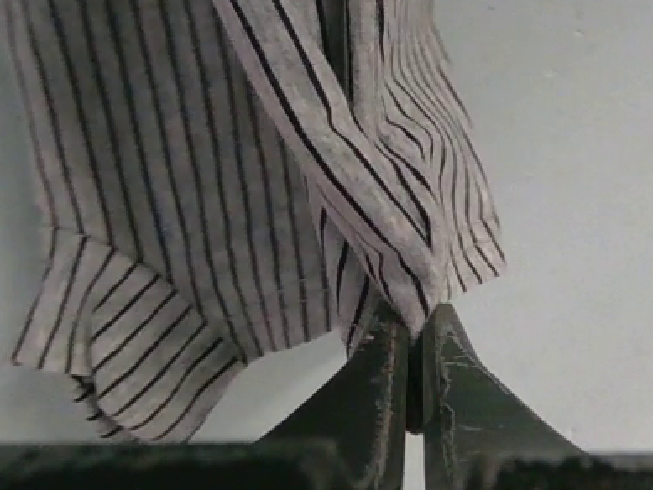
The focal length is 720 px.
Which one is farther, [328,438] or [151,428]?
[151,428]

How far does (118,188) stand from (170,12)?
47mm

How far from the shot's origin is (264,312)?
204 millimetres

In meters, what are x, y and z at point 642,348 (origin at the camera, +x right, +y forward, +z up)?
(0.102, 0.222, -0.034)

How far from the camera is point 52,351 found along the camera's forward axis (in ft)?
0.634

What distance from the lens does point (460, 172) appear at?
196 mm

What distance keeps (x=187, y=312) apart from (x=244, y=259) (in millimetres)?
22

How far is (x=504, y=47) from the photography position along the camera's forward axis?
195 mm

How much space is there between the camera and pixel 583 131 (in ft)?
0.664

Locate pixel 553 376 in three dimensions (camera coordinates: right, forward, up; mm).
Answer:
(73, 224, -42)

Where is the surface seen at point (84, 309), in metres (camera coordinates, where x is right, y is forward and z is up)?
(-0.061, 0.197, -0.017)

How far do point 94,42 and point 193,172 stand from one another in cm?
3.9

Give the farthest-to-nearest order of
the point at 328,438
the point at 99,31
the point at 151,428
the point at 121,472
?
1. the point at 151,428
2. the point at 99,31
3. the point at 328,438
4. the point at 121,472

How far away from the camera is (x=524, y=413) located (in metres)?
0.088

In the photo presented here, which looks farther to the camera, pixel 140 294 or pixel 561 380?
pixel 561 380

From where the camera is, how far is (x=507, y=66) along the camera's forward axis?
7.74 inches

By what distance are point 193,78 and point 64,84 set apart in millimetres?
32

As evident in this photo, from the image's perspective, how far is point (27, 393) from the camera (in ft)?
0.717

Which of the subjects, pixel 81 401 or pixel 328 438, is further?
pixel 81 401

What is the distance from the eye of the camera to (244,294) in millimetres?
203

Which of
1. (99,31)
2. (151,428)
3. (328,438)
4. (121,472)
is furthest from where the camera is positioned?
(151,428)

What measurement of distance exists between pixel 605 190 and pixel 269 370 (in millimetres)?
114

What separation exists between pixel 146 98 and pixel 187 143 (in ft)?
0.048
